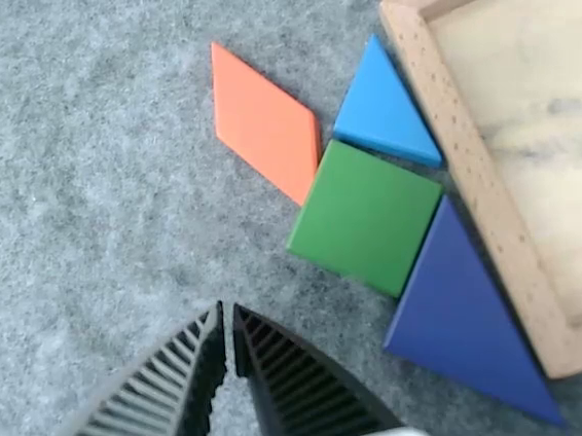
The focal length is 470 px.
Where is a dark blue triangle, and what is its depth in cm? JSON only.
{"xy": [465, 310], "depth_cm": 11.5}
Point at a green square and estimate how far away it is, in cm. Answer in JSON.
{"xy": [369, 216], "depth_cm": 12.1}
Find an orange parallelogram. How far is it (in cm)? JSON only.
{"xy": [264, 122], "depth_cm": 13.0}
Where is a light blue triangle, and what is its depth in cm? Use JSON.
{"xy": [385, 108], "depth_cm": 12.5}
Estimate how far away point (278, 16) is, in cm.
14.2
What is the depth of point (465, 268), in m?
0.116
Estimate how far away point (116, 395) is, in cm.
9.2
